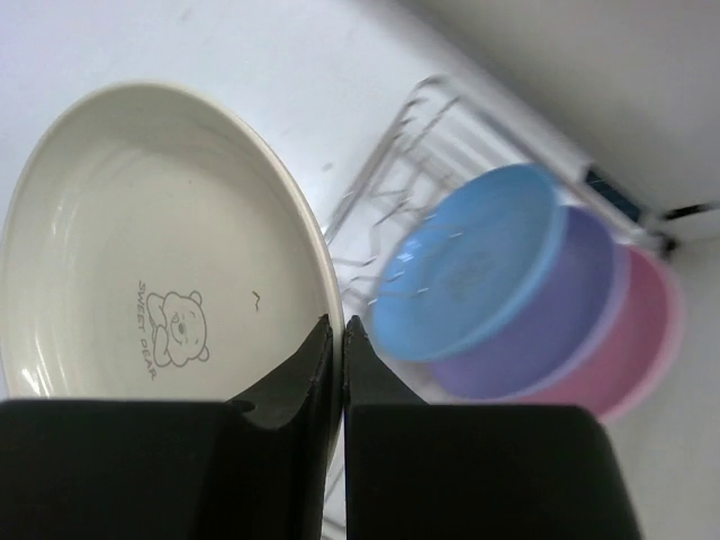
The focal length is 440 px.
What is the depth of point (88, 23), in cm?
41.2
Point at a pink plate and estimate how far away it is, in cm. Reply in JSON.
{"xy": [626, 368], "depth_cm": 33.2}
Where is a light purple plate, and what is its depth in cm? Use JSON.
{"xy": [570, 314], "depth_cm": 34.4}
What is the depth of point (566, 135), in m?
0.561
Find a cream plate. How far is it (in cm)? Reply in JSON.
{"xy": [169, 272], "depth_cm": 19.0}
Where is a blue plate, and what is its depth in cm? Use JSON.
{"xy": [466, 270], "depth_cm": 38.7}
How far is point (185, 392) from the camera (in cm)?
18.9
